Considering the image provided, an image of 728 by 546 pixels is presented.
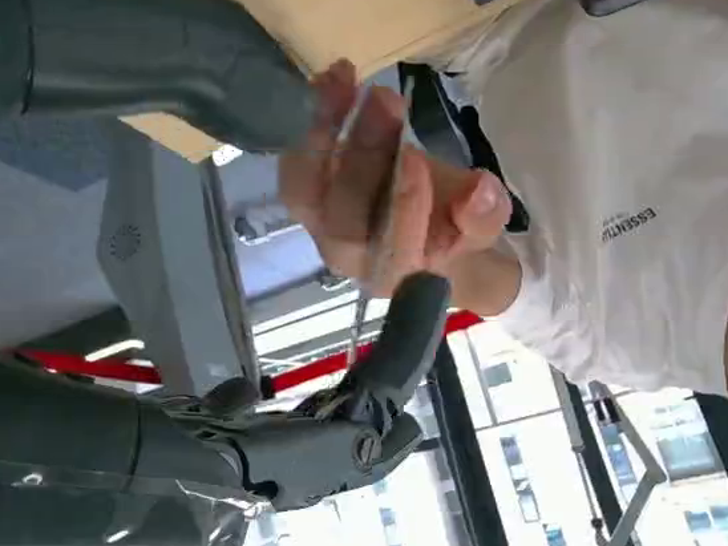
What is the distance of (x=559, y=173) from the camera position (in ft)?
2.235

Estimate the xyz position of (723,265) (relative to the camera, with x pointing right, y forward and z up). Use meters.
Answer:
(0.374, 0.628, 0.008)

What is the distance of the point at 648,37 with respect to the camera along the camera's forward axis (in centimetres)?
65.6

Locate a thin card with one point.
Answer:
(371, 158)

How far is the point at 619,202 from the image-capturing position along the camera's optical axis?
66.6 cm

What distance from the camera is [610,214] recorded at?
26.18 inches

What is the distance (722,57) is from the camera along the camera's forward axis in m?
0.642

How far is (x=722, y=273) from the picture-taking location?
0.629 metres

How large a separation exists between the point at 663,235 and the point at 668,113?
0.435 ft

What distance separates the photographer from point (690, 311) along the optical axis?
2.125 ft

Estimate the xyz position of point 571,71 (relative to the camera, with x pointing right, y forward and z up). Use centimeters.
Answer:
(23.3, 66.9, 22.8)

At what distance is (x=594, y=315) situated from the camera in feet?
2.203
